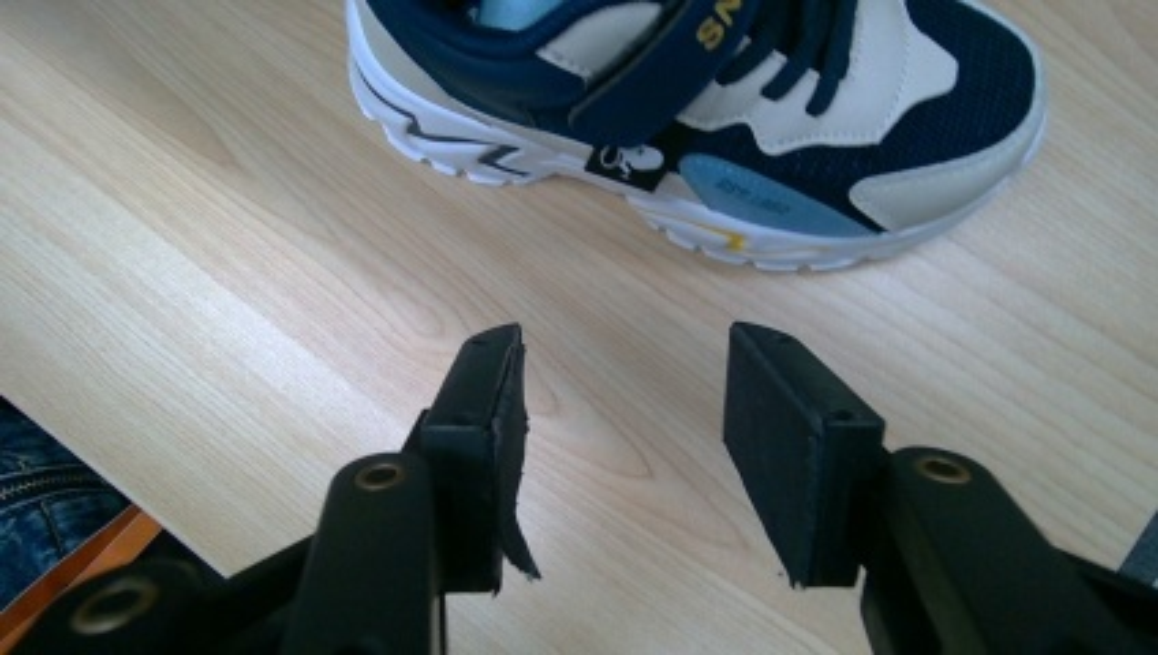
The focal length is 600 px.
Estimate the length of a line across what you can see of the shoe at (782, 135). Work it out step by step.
Actual size ≈ 20.6 cm
Opposite edges: (386, 135), (1041, 135)
Size in pixels = 1041 - 386 = 655 px
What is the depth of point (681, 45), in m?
0.132
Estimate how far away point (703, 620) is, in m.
0.202
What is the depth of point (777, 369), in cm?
8.5
